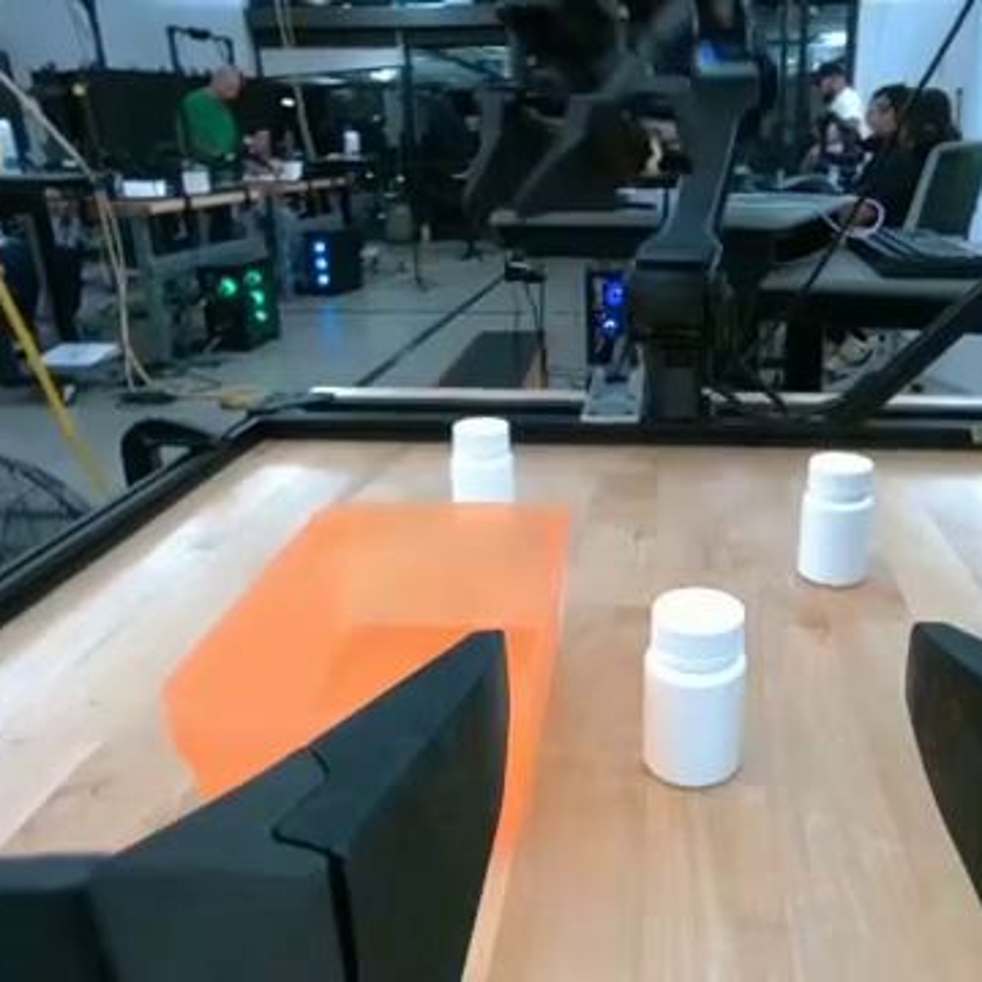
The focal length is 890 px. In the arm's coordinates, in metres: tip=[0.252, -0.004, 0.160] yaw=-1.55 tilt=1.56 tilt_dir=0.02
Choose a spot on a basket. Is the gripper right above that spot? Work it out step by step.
Basket: pixel (375, 656)
Where the gripper would land: below the picture
Gap right in the picture ≈ -0.134 m
Gap up in the picture ≈ 0.289 m
Picture right, in the arm's axes = (cos(yaw), sin(yaw)) = (cos(-1.55), sin(-1.55)) = (0.021, -1.000)
Picture up, in the arm's axes = (-sin(yaw), cos(yaw)) = (1.000, 0.021)
Move = gap right × picture right + gap up × picture up = -0.134 × (0.021, -1.000) + 0.289 × (1.000, 0.021) = (0.286, 0.140) m
Goal = tip + move = (0.252, -0.004) + (0.286, 0.140) = (0.538, 0.136) m
Distance to move = √(0.286² + 0.140²) = 0.318 m
Lined up (within 0.02 m)? 0.318 ≥ 0.02, so no
